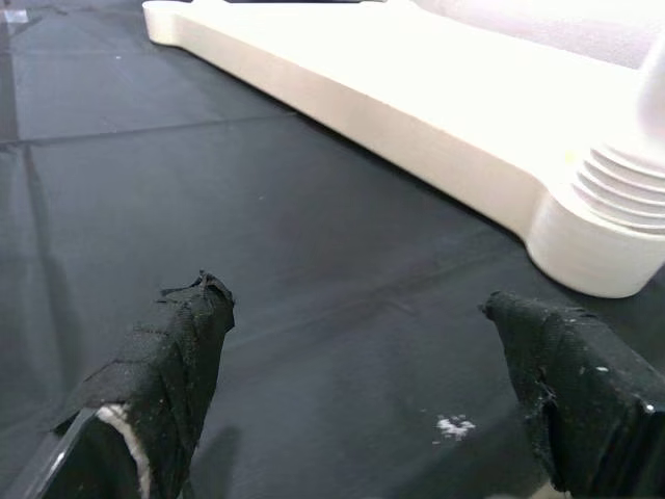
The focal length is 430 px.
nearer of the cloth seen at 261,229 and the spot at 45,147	cloth seen at 261,229
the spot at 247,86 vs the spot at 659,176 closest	spot at 659,176
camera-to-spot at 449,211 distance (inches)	9.9
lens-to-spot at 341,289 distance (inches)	7.7
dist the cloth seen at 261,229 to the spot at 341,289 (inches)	2.3
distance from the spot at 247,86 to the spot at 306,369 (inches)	11.9
